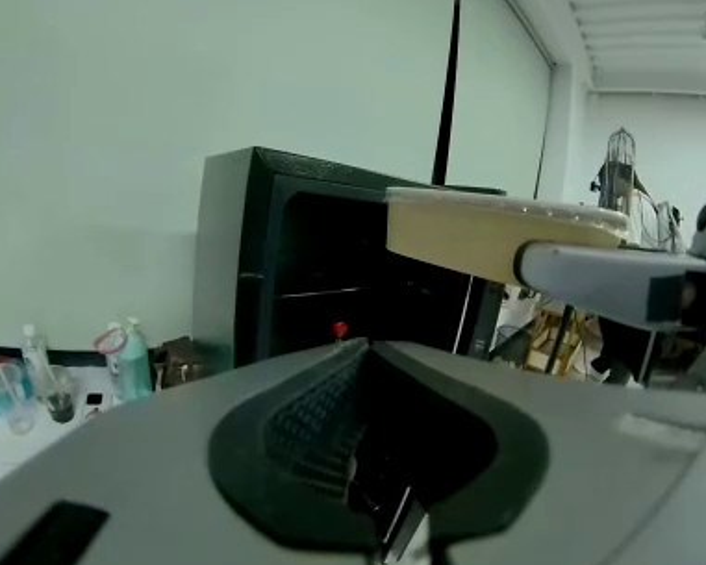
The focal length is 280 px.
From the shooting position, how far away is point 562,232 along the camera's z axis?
115 mm

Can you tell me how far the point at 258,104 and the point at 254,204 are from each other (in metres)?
0.629

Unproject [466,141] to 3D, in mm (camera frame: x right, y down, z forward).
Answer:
(591, -699, 1242)

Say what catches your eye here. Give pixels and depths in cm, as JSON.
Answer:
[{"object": "container", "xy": [495, 232], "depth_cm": 13.8}]

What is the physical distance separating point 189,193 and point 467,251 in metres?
0.719

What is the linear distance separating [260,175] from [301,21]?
2.600ft

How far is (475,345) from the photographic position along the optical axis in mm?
461

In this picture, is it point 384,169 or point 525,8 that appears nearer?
point 384,169

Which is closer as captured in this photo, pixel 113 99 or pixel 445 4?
pixel 113 99

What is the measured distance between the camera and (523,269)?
12.6cm

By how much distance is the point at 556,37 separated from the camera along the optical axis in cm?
142.2

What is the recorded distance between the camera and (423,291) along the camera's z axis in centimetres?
50.2

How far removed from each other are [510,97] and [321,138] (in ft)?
5.035

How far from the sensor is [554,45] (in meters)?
1.522

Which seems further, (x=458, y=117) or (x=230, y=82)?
(x=458, y=117)

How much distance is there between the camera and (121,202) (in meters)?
0.551

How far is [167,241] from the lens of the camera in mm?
654

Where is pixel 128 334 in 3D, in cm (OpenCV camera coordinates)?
(-51.3, 14.8, 57.1)
